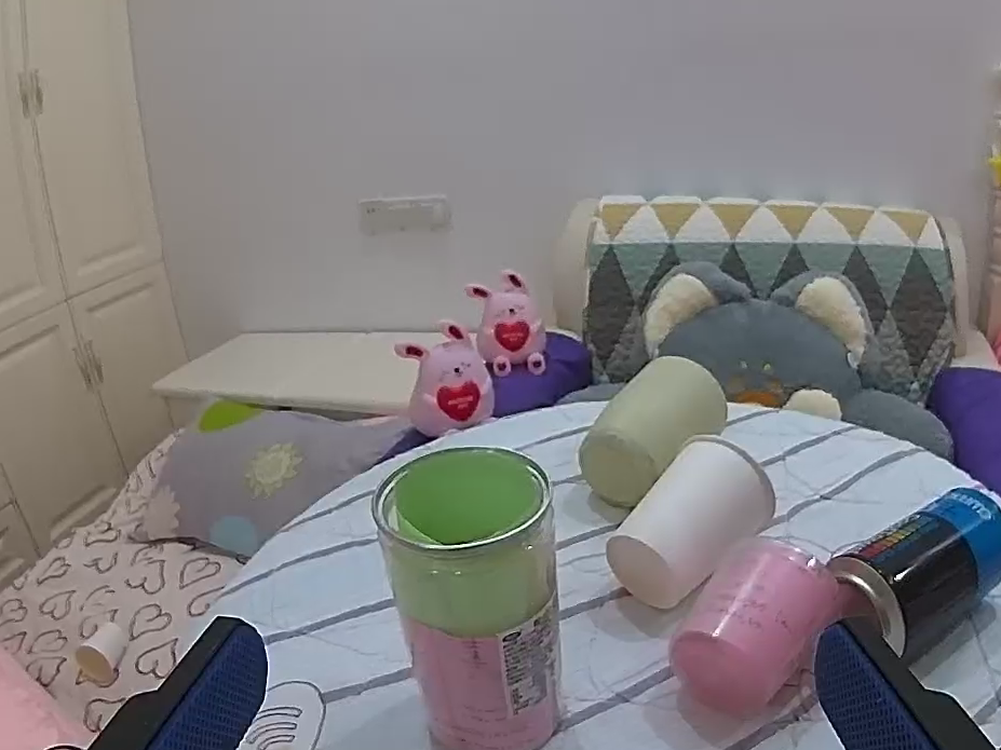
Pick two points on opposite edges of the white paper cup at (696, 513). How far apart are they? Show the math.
True size ~ 10.6 cm
Opposite edges: (624, 586), (752, 458)
Size in pixels = sqrt((752 - 624)**2 + (586 - 458)**2) = 181 px
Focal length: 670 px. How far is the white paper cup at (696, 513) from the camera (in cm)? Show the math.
Depth = focal length * true size / size in pixels = 670 * 10.6 / 181 = 39.2 cm
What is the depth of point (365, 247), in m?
1.61
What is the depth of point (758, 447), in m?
0.52
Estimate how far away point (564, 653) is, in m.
0.34
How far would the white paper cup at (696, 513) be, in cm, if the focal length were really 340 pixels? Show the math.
Depth = focal length * true size / size in pixels = 340 * 10.6 / 181 = 19.9 cm
